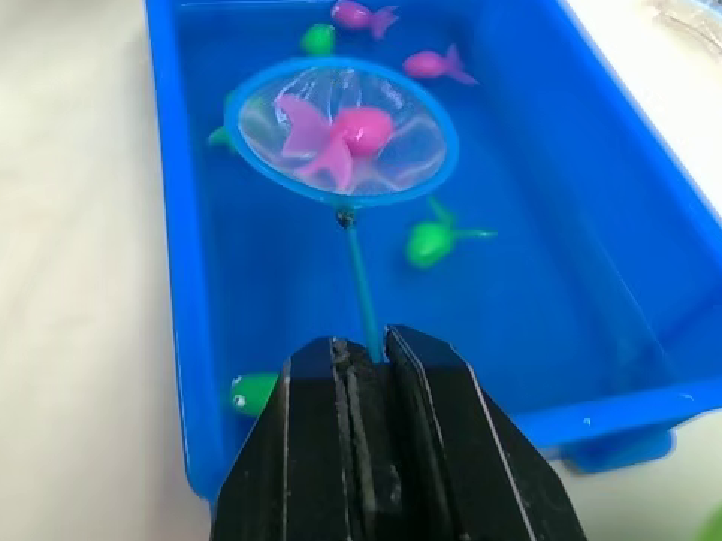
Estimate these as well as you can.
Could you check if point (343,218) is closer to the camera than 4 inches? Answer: no
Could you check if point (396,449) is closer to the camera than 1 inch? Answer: no
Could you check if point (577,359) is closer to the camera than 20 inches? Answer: yes
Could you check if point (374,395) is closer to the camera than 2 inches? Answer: no
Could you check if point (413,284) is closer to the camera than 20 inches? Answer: yes
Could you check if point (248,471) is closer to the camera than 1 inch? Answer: no
